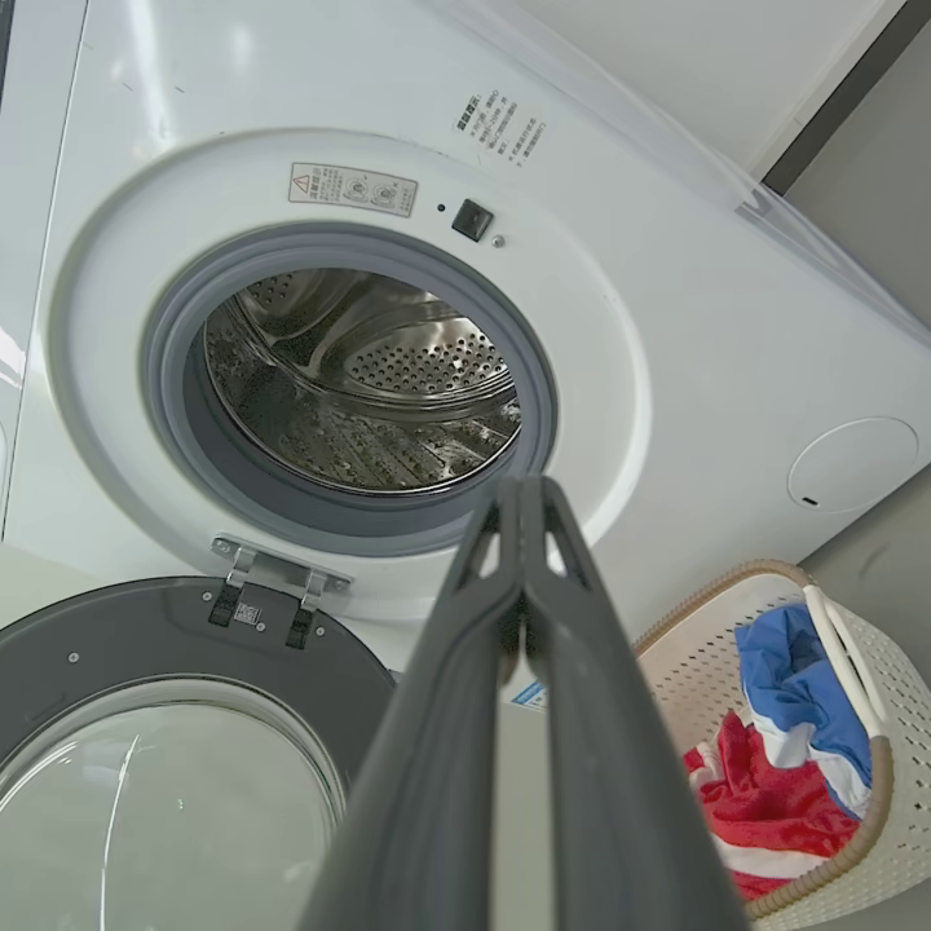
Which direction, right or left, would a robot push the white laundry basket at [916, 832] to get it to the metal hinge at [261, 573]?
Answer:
Left
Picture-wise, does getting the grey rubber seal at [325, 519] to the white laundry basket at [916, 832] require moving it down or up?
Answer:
Down
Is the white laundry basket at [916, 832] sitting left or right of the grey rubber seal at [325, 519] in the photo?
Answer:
Right
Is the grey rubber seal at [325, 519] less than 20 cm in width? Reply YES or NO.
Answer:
NO
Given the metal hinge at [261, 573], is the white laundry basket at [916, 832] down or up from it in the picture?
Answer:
Down
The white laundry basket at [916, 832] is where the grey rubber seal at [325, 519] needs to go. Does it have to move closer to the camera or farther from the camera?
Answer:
Closer
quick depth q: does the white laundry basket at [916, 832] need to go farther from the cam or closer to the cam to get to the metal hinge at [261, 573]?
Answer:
Farther
